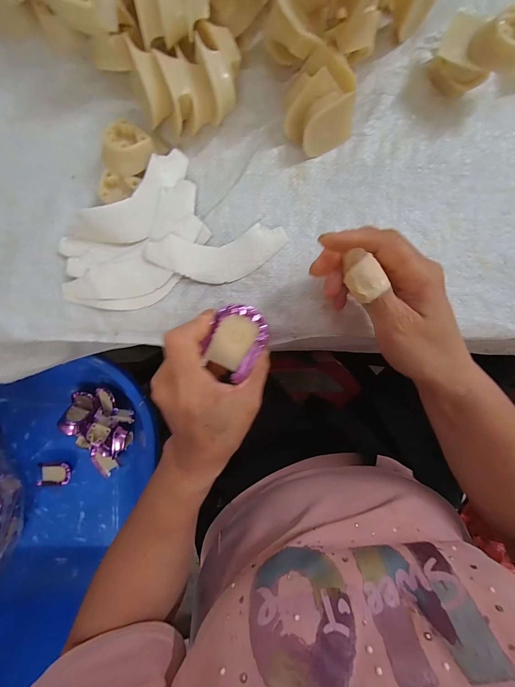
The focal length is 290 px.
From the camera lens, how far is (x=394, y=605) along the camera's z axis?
17.7 cm

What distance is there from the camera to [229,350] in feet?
0.67

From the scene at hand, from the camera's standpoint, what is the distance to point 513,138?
0.848ft

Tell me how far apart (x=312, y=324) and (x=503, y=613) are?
212mm

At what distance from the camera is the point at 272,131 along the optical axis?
0.25 meters

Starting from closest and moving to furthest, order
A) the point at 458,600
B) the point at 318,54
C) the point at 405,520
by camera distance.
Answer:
the point at 458,600, the point at 318,54, the point at 405,520

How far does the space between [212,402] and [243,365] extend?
3.6 cm

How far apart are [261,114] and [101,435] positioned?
46.8cm

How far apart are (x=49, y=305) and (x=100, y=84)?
0.19 m

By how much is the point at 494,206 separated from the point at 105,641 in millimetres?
459

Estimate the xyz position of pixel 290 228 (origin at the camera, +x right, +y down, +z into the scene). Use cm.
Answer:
(2.9, -10.1, 25.3)

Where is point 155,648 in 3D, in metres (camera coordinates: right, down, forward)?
(-0.067, 0.200, 0.190)

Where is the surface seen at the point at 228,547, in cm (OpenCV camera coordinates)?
(-2.8, 19.7, 28.0)

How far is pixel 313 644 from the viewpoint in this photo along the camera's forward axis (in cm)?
15.8

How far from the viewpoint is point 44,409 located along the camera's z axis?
19.87 inches

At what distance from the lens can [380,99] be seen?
0.25 meters

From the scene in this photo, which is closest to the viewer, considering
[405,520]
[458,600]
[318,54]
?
[458,600]

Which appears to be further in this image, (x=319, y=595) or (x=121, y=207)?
(x=121, y=207)

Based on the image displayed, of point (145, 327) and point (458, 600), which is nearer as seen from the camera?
point (458, 600)

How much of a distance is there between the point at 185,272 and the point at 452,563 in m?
0.28

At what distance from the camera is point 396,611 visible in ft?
0.57

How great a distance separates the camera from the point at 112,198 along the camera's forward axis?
0.767 ft
